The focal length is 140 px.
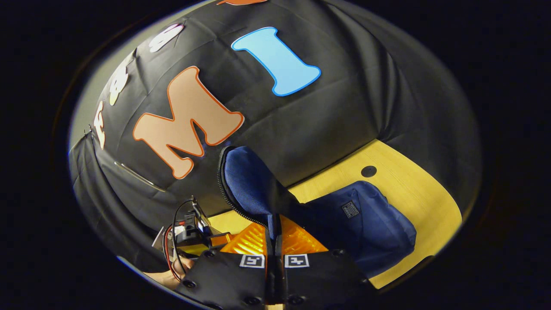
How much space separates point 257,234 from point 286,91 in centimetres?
38.7

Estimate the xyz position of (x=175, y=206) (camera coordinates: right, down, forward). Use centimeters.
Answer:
(-60.3, 32.9, 63.1)

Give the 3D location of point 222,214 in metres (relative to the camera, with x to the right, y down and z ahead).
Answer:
(-0.294, 0.352, 0.681)

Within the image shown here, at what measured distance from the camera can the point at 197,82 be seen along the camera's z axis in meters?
0.305

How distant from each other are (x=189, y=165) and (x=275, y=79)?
43.9 cm

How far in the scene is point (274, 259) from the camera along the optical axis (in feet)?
0.224

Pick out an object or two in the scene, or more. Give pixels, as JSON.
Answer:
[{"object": "yellow table", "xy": [413, 189]}]

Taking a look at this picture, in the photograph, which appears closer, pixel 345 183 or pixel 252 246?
pixel 252 246

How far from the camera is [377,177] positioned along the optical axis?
1.141ft

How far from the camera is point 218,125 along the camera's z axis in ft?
1.257

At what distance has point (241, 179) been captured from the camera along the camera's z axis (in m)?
0.117

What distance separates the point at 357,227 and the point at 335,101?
0.401 meters

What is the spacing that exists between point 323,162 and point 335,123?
173 mm

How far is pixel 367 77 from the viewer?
1.044ft

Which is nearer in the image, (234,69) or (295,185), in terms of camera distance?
(234,69)

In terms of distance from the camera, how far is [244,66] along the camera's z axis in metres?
0.305

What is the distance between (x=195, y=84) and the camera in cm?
30.6

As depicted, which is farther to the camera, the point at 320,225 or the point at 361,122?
the point at 361,122
